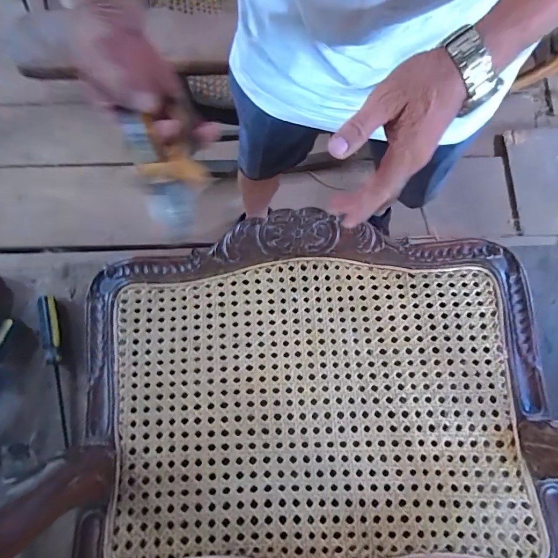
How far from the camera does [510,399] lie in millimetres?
400

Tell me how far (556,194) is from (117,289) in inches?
55.40

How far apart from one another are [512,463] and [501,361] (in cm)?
10.5

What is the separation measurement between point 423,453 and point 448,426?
41 mm

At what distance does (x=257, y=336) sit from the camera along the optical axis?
1.407 ft

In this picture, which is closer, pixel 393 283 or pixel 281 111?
pixel 393 283

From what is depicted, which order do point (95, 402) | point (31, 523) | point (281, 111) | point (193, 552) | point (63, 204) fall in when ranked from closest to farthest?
point (31, 523) → point (193, 552) → point (95, 402) → point (281, 111) → point (63, 204)

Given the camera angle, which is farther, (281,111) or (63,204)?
(63,204)

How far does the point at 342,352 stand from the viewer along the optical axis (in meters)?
0.421

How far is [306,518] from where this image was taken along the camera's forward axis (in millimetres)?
374

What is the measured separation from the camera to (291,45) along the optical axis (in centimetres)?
47.0

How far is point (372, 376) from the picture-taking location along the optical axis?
0.411 m

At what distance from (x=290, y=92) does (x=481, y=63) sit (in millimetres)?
303

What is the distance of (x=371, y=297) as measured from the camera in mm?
437

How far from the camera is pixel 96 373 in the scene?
0.422 meters

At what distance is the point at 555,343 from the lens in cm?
45.6

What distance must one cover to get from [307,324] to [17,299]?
0.382 m

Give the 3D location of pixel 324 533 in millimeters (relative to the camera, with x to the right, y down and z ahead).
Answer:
(46, 259, 369)

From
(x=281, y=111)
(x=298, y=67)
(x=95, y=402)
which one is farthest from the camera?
(x=281, y=111)

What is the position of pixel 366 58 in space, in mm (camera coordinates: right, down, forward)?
(106, -267, 439)

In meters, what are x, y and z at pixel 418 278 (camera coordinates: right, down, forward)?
(0.170, -0.001, 0.441)

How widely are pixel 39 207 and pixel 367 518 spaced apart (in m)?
1.301

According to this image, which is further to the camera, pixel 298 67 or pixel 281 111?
pixel 281 111
